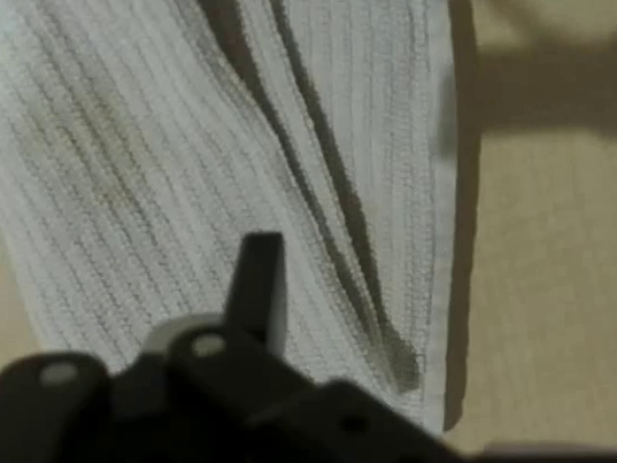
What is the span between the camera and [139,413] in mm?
113

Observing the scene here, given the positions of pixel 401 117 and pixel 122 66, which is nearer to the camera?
pixel 122 66

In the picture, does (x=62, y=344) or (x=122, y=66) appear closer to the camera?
(x=122, y=66)

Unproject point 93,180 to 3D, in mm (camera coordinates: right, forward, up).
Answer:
(-63, 254, 15)

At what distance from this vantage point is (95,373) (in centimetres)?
11.1

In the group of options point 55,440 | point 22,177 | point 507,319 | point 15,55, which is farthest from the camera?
point 507,319

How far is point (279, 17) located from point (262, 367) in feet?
0.514

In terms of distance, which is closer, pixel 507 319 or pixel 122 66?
pixel 122 66

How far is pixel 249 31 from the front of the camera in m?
0.241

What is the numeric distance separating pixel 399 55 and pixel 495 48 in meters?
0.043

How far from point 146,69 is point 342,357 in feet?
0.340

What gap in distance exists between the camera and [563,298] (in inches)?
11.93

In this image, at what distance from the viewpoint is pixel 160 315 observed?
267 mm

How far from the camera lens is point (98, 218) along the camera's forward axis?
0.847 ft

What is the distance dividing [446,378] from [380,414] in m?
0.194

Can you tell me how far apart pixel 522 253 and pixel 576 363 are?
0.161ft

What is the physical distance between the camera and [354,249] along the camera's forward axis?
0.264 m

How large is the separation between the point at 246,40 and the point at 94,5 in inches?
1.68

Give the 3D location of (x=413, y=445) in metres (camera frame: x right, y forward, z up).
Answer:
(0.011, 0.089, -0.022)

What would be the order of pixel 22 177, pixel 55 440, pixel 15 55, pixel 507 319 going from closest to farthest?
pixel 55 440 < pixel 15 55 < pixel 22 177 < pixel 507 319

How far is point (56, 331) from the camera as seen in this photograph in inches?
10.58

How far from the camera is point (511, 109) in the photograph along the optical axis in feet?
0.928

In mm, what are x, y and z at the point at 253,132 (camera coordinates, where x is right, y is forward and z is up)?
(-16, 246, 29)
